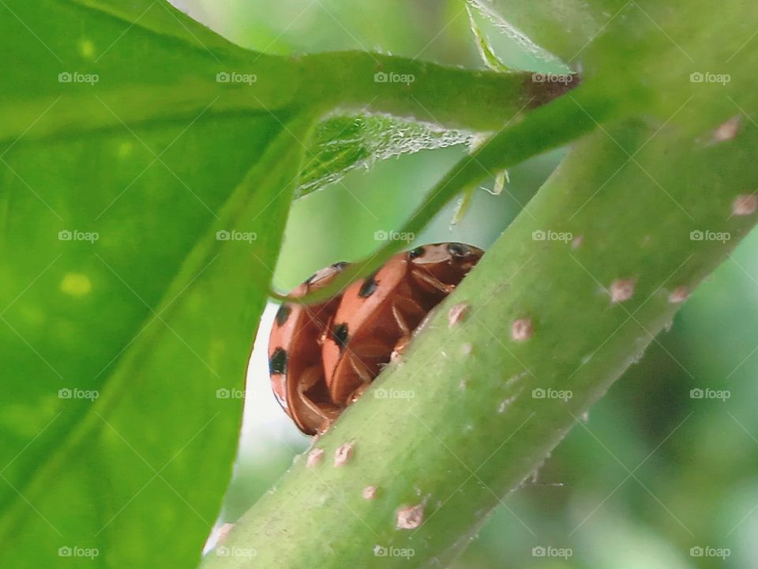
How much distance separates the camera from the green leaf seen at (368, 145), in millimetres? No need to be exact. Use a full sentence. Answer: The green leaf seen at (368, 145) lies at roughly 51 mm from the camera.
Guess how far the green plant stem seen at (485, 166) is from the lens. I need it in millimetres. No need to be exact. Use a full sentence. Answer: The range from the camera to the green plant stem seen at (485, 166) is 43 mm.
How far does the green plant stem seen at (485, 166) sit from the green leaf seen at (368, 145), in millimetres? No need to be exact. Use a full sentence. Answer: The distance from the green leaf seen at (368, 145) to the green plant stem seen at (485, 166) is 10 mm.
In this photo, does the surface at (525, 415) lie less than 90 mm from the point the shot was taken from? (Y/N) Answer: Y
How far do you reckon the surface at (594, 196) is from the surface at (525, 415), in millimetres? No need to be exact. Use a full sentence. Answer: From the surface at (594, 196) to the surface at (525, 415) it is 10 mm.
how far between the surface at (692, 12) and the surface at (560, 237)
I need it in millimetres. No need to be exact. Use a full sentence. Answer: The estimated distance from the surface at (560, 237) to the surface at (692, 12) is 11 mm.
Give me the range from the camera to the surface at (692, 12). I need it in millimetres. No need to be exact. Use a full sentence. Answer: The distance between the lens and the surface at (692, 12) is 46 mm.
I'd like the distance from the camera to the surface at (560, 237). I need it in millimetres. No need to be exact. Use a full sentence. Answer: The surface at (560, 237) lies at roughly 46 mm from the camera.
